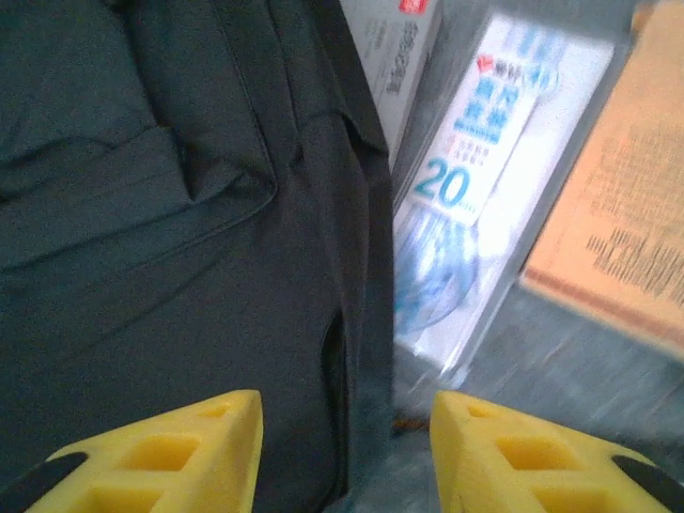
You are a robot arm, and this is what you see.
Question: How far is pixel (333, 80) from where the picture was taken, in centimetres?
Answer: Along the camera's viewing axis, pixel (333, 80) is 17.7 cm out.

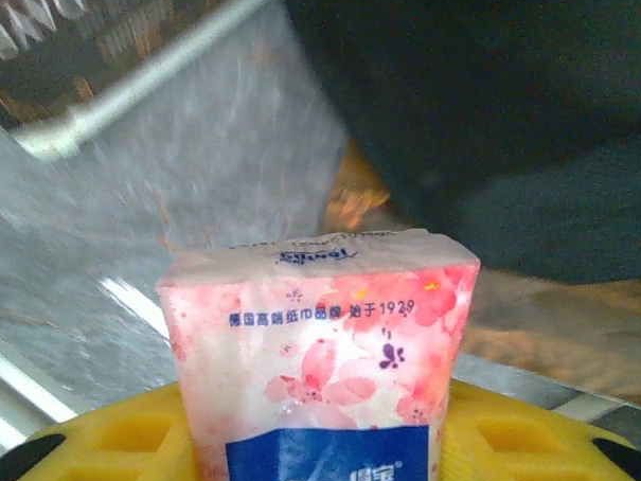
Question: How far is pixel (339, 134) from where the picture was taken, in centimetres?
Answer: Along the camera's viewing axis, pixel (339, 134) is 20.1 cm out.

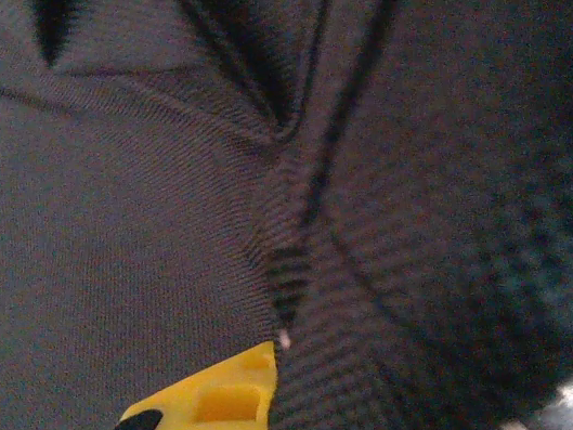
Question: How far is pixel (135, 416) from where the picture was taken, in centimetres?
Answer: Along the camera's viewing axis, pixel (135, 416) is 6.4 cm out.

